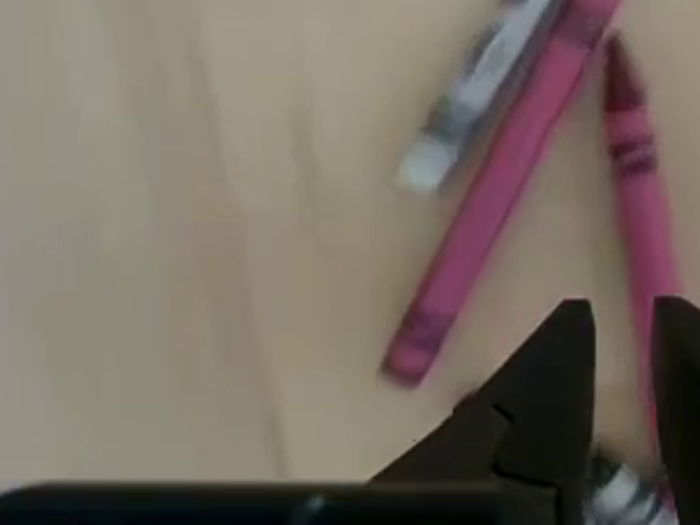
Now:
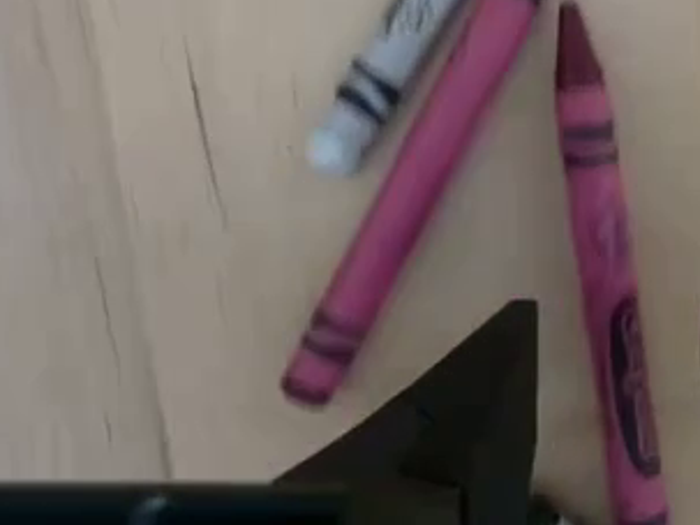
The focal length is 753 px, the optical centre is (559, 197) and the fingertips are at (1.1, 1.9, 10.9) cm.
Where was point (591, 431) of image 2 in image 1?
[640, 395]
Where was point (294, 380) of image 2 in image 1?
[393, 363]
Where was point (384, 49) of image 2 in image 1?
[466, 88]
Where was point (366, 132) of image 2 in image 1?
[453, 156]
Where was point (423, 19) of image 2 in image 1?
[500, 63]
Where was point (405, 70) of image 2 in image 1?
[483, 105]
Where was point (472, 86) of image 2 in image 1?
[539, 116]
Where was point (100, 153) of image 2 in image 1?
[216, 174]
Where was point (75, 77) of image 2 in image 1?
[192, 108]
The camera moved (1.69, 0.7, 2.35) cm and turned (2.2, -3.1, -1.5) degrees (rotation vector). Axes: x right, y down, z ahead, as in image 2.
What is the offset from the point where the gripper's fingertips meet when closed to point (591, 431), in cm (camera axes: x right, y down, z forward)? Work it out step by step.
Same point in image 1: (640, 395)
Lens distortion: small
Corrected for the turn = (640, 395) rotated by (-2.2, 3.1, 1.5) degrees = (677, 430)
Disparity in x = 677 − 591 = 86 px
Pixels from centre = 677 − 559 = 118 px
Depth = (focal length × move right − pixels from centre × move ahead) / disparity = (753 × 1.69 − 118 × 2.35) / 86 = (1272.57 − 277.3) / 86 = 995.27 / 86 = 11.6 cm
Right of the camera = (x − centre x) × depth / focal length = (591 − 559) × 11.6 / 753 = 0.5 cm
Down from the camera = (y − centre y) × depth / focal length = (431 − 197) × 11.6 / 753 = 3.6 cm
Offset = (right, down, depth) − fingertips = (0.5, 3.6, 11.6) − (1.1, 1.9, 10.9) = (-0.6, 1.7, 0.7) cm
Would closing now pinch that exact spot? no
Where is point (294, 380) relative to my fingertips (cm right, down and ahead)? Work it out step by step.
Same point in image 1: (393, 363)
Lens distortion: small
Corrected for the turn = (393, 363) rotated by (-2.2, 3.1, 1.5) degrees = (429, 388)
Disparity in x = 429 − 294 = 135 px
Pixels from centre = 429 − 559 = -130 px
Depth = (focal length × move right − pixels from centre × move ahead) / disparity = (753 × 1.69 − (-130) × 2.35) / 135 = (1272.57 − (-305.5)) / 135 = 1578.07 / 135 = 11.7 cm
Right of the camera = (x − centre x) × depth / focal length = (294 − 559) × 11.7 / 753 = -4.1 cm
Down from the camera = (y − centre y) × depth / focal length = (380 − 197) × 11.7 / 753 = 2.8 cm
Offset = (right, down, depth) − fingertips = (-4.1, 2.8, 11.7) − (1.1, 1.9, 10.9) = (-5.2, 0.9, 0.8) cm
Would closing now pinch that exact spot? no
